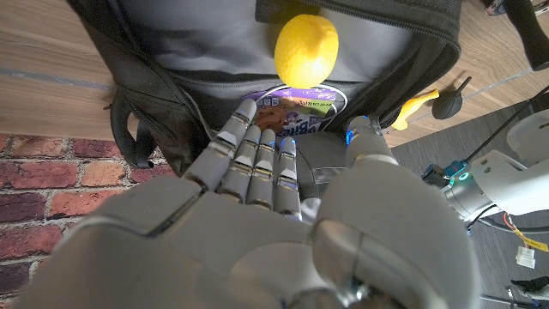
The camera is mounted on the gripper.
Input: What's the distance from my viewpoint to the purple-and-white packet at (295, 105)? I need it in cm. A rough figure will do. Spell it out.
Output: thirty centimetres
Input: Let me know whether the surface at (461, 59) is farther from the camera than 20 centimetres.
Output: yes
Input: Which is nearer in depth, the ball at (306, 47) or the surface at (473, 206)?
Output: the ball at (306, 47)
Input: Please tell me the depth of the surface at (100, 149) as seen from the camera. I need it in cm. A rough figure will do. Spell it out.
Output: fifty-two centimetres
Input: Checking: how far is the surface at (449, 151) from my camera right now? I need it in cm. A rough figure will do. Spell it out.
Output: one hundred forty centimetres
